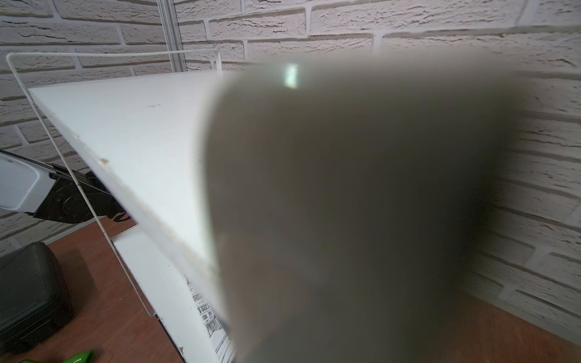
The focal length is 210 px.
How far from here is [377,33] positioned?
353 millimetres

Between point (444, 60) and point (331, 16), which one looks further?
point (331, 16)

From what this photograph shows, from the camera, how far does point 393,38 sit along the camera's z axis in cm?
34.6

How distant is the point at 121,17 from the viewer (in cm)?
54.5

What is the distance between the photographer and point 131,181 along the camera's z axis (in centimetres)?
5.6

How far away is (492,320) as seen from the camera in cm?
35.8

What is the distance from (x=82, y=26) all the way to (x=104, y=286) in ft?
1.929

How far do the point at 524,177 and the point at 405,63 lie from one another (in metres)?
0.249

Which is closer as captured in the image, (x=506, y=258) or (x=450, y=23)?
(x=450, y=23)

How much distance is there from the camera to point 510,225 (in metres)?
0.366

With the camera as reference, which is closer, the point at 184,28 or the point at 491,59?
the point at 491,59

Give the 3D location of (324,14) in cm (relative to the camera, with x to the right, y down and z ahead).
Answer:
(6.3, -29.0, 38.1)

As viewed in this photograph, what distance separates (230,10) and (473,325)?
2.550 feet

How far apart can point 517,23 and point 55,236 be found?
1.008 m

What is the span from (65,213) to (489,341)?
0.706 m

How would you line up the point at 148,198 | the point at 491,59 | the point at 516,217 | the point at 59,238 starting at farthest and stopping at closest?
the point at 59,238 > the point at 516,217 > the point at 491,59 > the point at 148,198

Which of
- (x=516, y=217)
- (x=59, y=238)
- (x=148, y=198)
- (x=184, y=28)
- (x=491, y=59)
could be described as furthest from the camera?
(x=184, y=28)

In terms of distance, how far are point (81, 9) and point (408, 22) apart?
29.06 inches

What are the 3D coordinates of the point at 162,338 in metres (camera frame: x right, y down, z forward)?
(-0.211, 0.239, 0.331)

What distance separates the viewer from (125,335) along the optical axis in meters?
0.334

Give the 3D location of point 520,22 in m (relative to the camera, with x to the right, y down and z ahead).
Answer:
(0.302, -0.195, 0.279)

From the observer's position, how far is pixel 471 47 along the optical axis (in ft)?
1.009

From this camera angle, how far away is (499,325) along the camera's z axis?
1.153 feet
